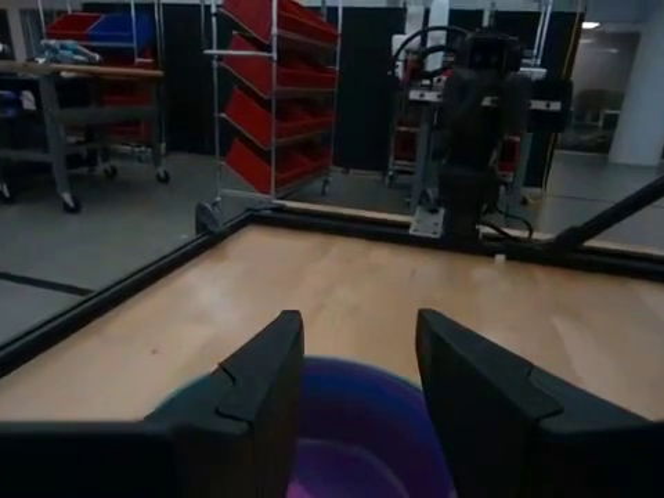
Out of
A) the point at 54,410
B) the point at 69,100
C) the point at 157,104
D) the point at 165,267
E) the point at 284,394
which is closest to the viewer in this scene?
the point at 284,394

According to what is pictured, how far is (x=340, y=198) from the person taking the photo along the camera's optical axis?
3.827 m

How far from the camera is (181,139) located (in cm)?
514.5

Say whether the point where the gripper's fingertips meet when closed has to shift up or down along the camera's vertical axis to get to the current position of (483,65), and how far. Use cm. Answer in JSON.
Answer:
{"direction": "up", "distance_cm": 23.5}

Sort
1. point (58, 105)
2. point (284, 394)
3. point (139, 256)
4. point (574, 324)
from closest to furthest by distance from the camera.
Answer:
point (284, 394), point (574, 324), point (139, 256), point (58, 105)

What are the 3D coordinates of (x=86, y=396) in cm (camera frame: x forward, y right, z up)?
(34.9, -19.6, -11.7)

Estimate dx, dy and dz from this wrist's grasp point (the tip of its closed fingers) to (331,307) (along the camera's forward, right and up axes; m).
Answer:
(0.412, -0.009, -0.048)

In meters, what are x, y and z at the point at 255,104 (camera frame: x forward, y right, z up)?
(3.033, -0.523, 0.980)

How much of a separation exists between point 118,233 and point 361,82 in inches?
102.75

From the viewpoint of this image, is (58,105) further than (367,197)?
No

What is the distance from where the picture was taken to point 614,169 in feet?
18.206

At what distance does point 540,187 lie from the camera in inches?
184.88

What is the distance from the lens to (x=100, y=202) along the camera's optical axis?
11.436ft

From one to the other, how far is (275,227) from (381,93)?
12.483 feet

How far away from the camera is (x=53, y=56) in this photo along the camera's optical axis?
3.944m

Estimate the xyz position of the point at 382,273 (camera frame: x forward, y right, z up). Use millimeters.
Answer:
(628, 70, -34)

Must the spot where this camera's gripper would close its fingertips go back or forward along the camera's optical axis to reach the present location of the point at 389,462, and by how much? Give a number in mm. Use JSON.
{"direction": "forward", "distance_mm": 128}

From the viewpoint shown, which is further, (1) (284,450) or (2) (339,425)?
(2) (339,425)

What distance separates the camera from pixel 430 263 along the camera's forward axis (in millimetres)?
675

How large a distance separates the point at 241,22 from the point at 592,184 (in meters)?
4.081

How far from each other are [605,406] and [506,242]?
708 mm

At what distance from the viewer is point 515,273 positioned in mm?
659

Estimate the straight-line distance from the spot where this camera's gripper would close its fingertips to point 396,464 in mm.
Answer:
158

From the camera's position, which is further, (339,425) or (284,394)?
(339,425)

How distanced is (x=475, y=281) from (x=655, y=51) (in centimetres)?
612.7

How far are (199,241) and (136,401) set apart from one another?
1.120 ft

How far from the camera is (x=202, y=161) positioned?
5.224 meters
